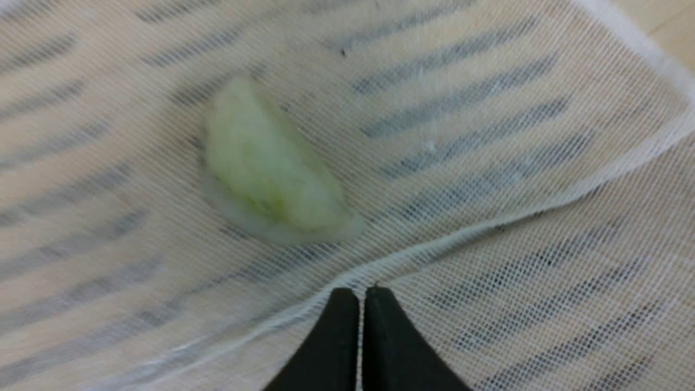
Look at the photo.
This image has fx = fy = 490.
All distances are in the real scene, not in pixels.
Measured point to point, the point at x=594, y=364 and the point at x=455, y=267 are 4.4 centimeters apart.
The camera sees the point at x=238, y=361 at a depth of 13.1 centimeters.
The straight-line distance between the point at x=270, y=301 and the point at x=238, y=361 is 1.8 centimeters.
The depth of the point at x=455, y=267 is 14.0 centimeters.
